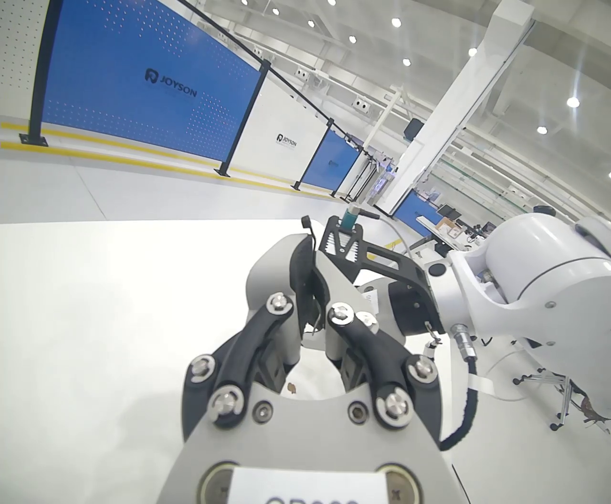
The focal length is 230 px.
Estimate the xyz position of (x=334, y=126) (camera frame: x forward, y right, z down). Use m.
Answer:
(3.406, 0.345, -1.892)

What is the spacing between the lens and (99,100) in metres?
1.359

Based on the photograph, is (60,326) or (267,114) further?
(267,114)

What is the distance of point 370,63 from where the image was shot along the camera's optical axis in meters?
5.100

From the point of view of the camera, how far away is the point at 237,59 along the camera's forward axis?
71.30 inches

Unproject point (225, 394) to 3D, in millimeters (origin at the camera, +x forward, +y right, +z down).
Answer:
(62, -24, 40)

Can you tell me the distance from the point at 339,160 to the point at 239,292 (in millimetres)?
4029

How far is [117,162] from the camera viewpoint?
166.4 cm

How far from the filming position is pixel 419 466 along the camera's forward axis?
0.052m

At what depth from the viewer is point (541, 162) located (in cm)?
436.1

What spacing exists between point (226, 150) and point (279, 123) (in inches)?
27.86

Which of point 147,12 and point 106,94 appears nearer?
point 147,12

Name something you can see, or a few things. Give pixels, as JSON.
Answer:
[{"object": "zip tie", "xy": [306, 225]}]

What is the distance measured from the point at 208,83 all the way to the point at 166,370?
2.261 metres

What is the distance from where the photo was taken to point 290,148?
9.750ft

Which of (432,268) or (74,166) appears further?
(74,166)

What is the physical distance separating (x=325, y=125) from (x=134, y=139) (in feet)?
7.544

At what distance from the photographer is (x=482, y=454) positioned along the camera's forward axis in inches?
48.07
